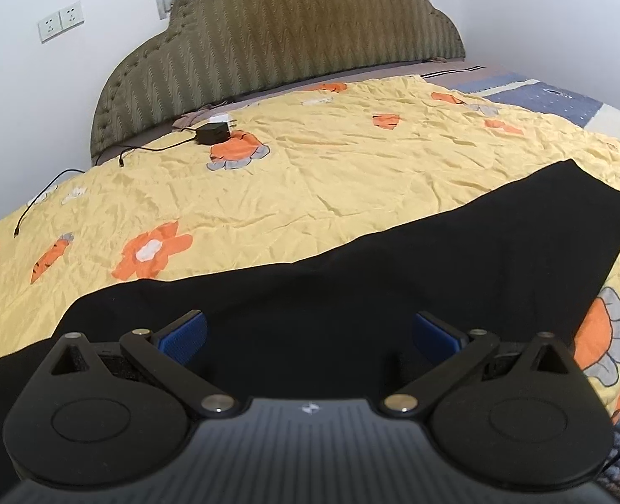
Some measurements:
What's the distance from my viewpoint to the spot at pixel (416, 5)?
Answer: 1233mm.
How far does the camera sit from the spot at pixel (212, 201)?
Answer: 369mm.
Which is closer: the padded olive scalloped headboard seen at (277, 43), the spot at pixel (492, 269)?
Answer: The spot at pixel (492, 269).
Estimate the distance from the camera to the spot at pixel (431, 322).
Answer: 117mm.
